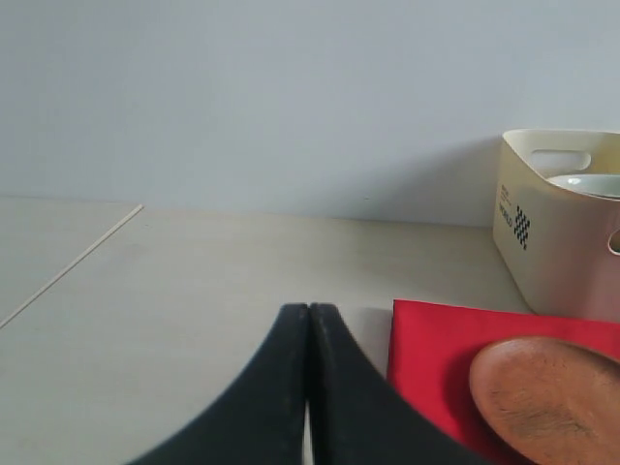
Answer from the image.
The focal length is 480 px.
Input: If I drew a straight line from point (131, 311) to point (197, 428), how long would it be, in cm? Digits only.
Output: 47.1
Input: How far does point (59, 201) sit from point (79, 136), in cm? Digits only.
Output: 12.2
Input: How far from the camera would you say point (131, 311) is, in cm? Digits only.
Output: 49.9
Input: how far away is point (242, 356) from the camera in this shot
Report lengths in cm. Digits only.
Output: 43.0
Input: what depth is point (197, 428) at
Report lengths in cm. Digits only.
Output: 6.6
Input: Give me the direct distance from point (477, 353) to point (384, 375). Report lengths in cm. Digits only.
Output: 8.7
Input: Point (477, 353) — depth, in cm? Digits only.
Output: 42.3
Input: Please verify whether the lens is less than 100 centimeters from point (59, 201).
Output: Yes
